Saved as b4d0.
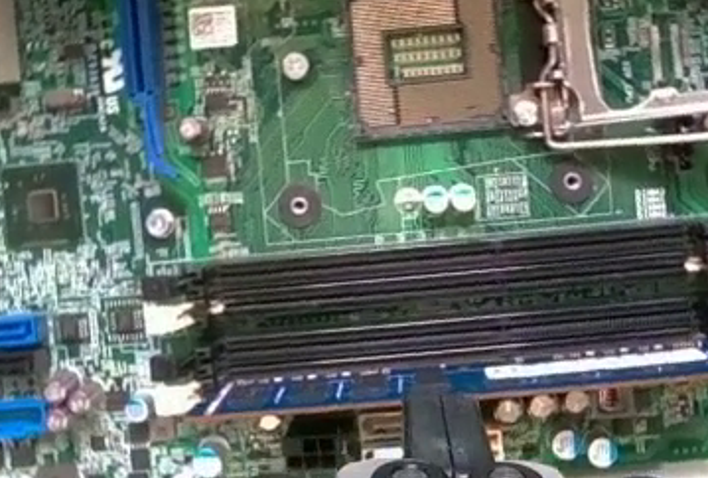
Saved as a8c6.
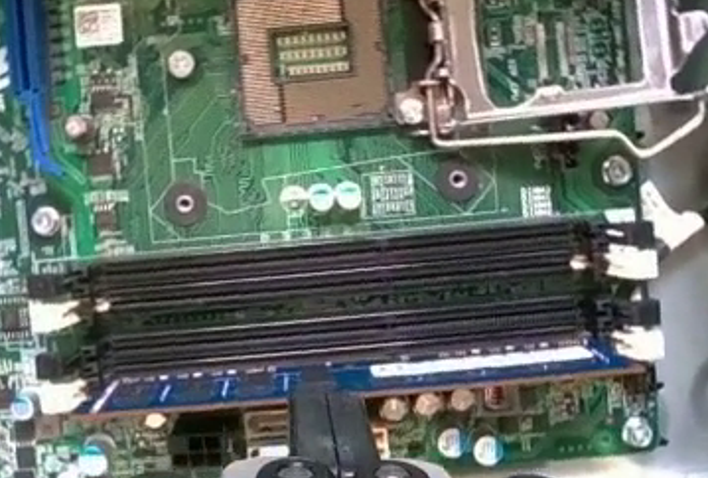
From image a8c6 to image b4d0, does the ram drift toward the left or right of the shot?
right
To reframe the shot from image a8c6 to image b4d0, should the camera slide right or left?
left
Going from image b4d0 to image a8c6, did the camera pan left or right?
right
